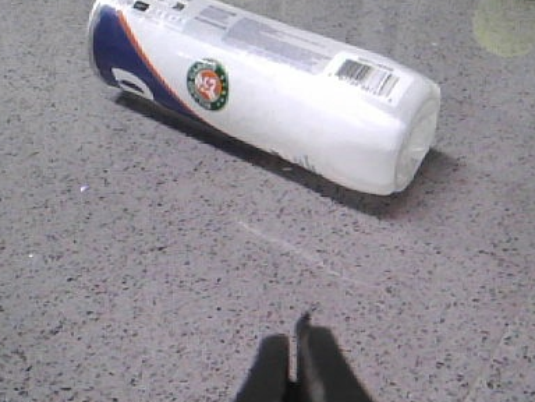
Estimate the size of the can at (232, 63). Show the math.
True size ~ 21.6 cm
Opposite edges: (94, 4), (428, 148)
Size in the image = sqrt((428 - 94)**2 + (148 - 4)**2) = 364 px
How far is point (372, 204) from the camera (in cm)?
38.5
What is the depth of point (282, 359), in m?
0.101
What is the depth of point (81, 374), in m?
0.299
